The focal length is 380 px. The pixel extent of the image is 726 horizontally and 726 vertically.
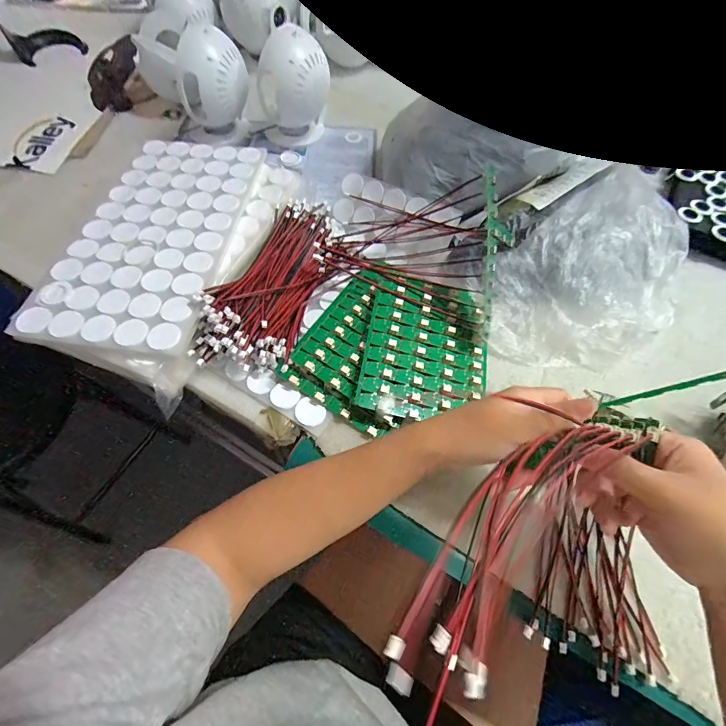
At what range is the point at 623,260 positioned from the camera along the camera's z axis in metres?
0.403

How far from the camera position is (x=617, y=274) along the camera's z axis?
0.396m

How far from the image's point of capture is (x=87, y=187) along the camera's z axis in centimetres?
53.1

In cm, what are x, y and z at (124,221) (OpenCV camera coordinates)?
(-26.3, -15.6, 41.8)

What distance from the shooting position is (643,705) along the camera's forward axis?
2.296ft

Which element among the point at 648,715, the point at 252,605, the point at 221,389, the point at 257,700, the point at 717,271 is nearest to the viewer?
the point at 257,700

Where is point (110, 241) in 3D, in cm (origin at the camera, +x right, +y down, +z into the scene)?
(-26.6, -12.8, 40.0)

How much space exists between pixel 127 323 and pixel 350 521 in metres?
0.271

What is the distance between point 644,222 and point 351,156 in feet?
1.307

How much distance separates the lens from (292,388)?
1.240 ft

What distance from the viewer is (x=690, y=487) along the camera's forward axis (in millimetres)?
218

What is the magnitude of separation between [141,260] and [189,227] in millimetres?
62

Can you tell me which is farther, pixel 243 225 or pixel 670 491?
pixel 243 225

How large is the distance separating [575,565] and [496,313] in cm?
24.1

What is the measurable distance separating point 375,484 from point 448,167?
34.8cm

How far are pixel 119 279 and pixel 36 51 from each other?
1.963ft

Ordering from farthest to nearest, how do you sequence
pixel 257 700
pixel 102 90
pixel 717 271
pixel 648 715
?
1. pixel 648 715
2. pixel 102 90
3. pixel 717 271
4. pixel 257 700

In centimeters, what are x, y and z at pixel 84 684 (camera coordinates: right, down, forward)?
(-13.8, 16.0, 18.8)

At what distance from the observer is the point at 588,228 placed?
40.8cm

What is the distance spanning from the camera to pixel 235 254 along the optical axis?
41.2 cm

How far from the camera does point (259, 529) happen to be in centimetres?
30.7
